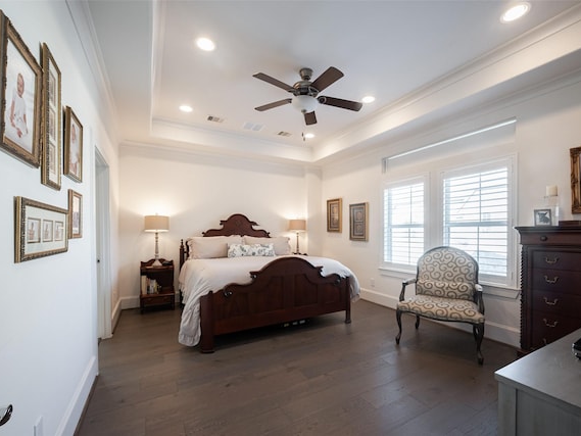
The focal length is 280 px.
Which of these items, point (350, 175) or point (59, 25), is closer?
point (59, 25)

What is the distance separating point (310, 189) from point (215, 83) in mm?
3204

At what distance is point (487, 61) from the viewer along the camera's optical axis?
275 cm

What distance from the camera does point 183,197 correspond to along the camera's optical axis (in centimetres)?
502

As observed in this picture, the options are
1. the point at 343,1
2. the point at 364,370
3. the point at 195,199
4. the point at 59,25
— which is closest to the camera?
the point at 59,25

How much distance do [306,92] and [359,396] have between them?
2.83 meters

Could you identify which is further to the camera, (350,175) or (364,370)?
(350,175)

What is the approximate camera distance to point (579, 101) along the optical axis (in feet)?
8.20

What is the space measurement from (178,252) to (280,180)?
241 cm

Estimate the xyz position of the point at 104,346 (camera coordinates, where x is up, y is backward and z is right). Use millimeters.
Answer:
(-1382, -3119, -1989)

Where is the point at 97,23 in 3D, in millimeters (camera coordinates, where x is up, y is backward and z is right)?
(1383, -2071, -1371)

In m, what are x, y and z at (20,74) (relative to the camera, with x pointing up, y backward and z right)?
(0.55, -1.11, -1.02)

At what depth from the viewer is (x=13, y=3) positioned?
111 cm

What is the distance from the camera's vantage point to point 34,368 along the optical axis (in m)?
1.28

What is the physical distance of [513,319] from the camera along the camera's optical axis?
9.77 ft

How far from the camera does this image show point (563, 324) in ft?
7.32

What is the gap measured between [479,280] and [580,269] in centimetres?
124

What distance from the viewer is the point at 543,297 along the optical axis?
2.36 metres

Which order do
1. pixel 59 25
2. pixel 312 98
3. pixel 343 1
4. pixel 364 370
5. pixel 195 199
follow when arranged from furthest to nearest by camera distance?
pixel 195 199 > pixel 312 98 > pixel 364 370 > pixel 343 1 > pixel 59 25

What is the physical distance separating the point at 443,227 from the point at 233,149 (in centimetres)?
357

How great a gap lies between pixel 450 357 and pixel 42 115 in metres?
3.56

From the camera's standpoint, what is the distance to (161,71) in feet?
10.1

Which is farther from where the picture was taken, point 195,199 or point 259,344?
point 195,199
